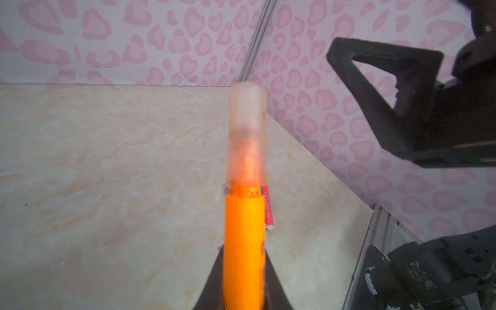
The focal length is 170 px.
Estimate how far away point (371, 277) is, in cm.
35.1
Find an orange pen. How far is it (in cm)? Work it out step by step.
Pixel: (243, 281)
Opposite edges: (226, 195), (263, 196)
Size in pixels = sqrt((263 - 226)**2 + (196 - 195)**2) = 37 px
Physical size ~ 1.4 cm
Distance from the camera = focal length * physical size / size in pixels = 170 * 1.4 / 37 = 6.4 cm
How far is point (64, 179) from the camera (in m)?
0.281
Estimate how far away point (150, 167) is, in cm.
35.6
